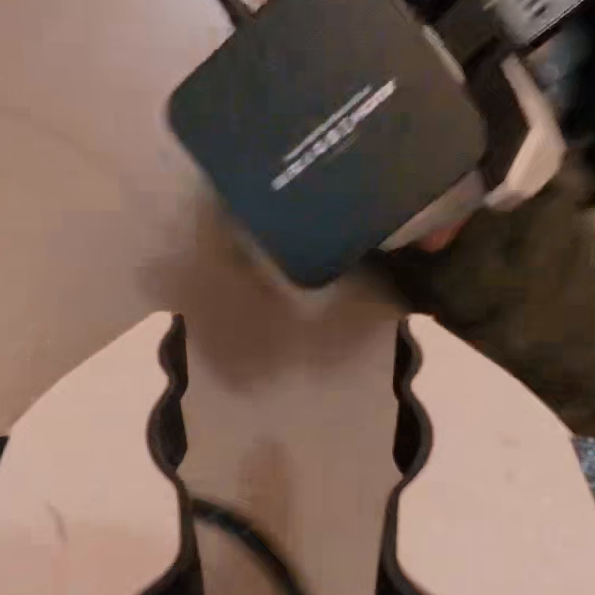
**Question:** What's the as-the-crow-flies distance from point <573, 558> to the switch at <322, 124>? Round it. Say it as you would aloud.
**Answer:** Four inches

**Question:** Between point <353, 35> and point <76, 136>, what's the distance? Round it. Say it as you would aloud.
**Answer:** Five inches

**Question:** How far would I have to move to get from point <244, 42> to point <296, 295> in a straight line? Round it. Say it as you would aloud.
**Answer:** Six inches

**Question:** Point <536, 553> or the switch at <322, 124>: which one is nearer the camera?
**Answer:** Point <536, 553>

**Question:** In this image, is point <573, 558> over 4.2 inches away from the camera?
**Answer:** No

